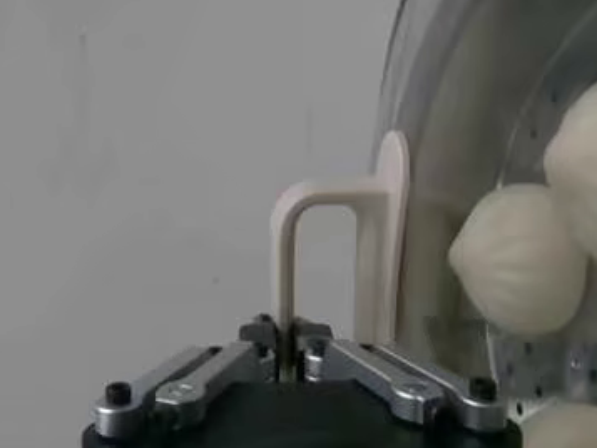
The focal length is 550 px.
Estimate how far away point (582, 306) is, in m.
0.260
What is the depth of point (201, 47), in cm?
52.0
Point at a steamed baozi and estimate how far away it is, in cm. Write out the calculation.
Position in the image: (519, 263)
Edges: (483, 199), (556, 328)
Size in pixels = sqrt((556 - 483)^2 + (328 - 199)^2) = 148 px
Physical size: about 7.2 cm
Depth = focal length * physical size / size in pixels = 550 * 7.2 / 148 = 26.8 cm
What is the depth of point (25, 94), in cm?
52.0
